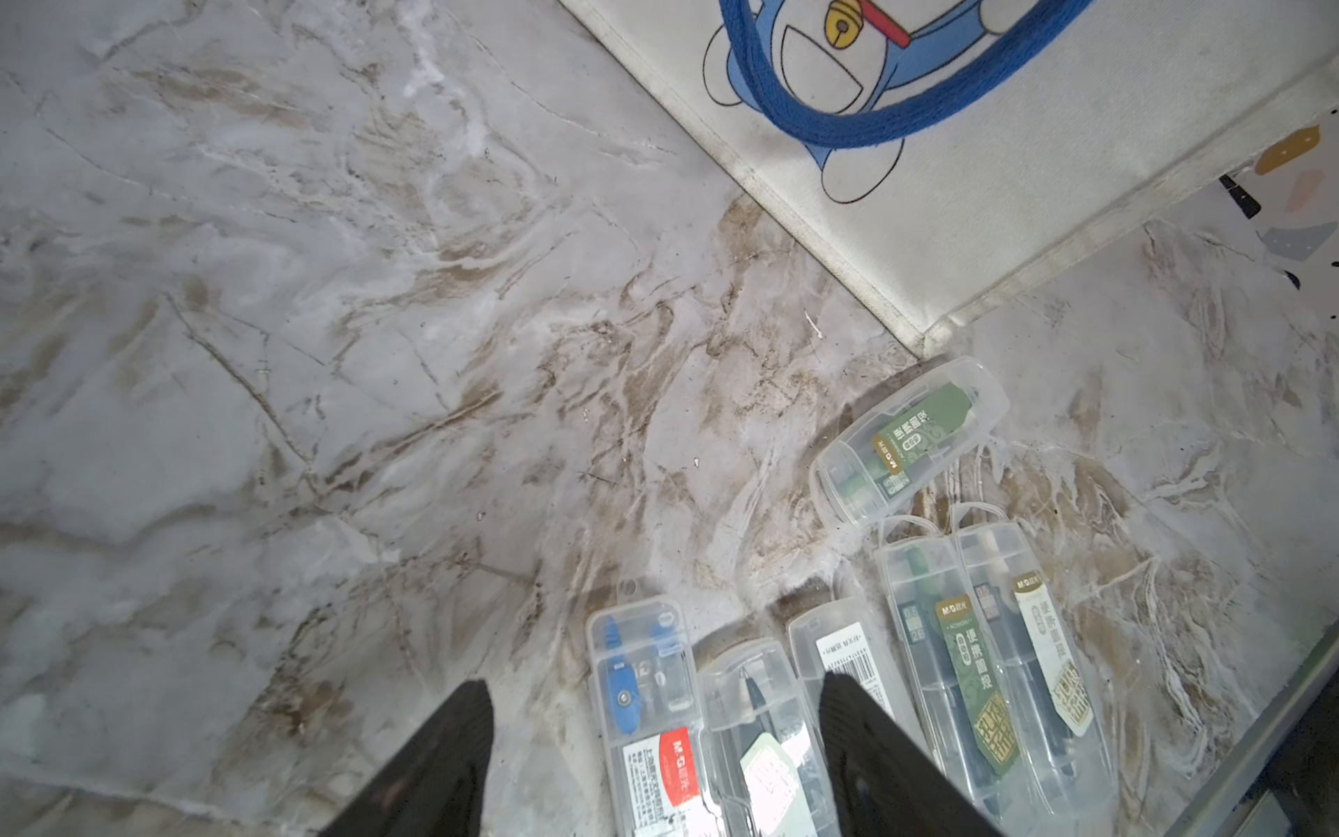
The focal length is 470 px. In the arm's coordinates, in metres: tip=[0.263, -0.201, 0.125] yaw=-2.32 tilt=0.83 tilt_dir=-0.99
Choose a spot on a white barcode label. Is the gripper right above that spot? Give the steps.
White barcode label: at (844, 649)
Spot straight below the gripper: (596, 657)
Gap right in the image ≈ 0.111 m
Gap up in the image ≈ 0.001 m
Image right, in the arm's axes = (cos(yaw), sin(yaw)) = (cos(-2.32), sin(-2.32)) = (-0.681, -0.732)
Image up, in the arm's axes = (-sin(yaw), cos(yaw)) = (0.732, -0.681)
Move = gap right * image right + gap up * image up = 0.111 * (-0.681, -0.732) + 0.001 * (0.732, -0.681) = (-0.075, -0.082) m
Goal = tip + move = (0.263, -0.201) + (-0.075, -0.082) = (0.188, -0.283) m
Distance to move = sqrt((-0.075)^2 + (-0.082)^2) = 0.111 m
Lined up (within 0.02 m)? 0.111 >= 0.02, so no
